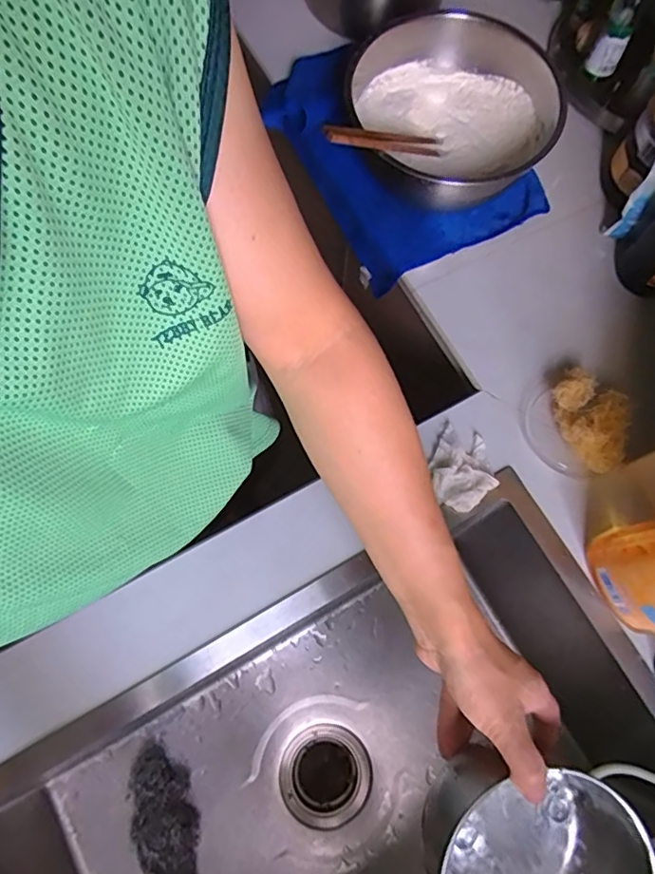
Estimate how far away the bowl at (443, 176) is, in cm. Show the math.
Edge pixels: (347, 103), (566, 103)
Actual size: about 25.8 cm
Size in pixels = 566 - 347 = 219 px
Focal length: about 530 px
Distance from the camera = focal length * actual size / size in pixels = 530 * 25.8 / 219 = 62.4 cm
